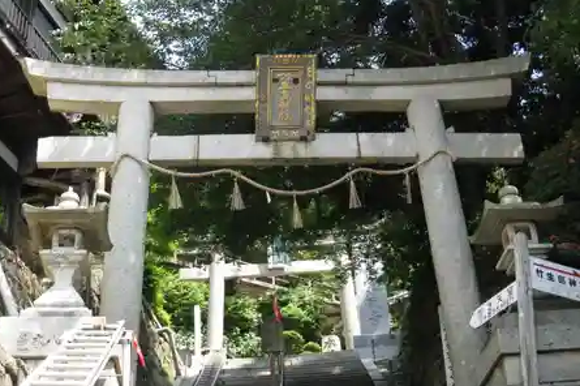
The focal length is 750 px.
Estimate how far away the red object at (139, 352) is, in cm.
795.1
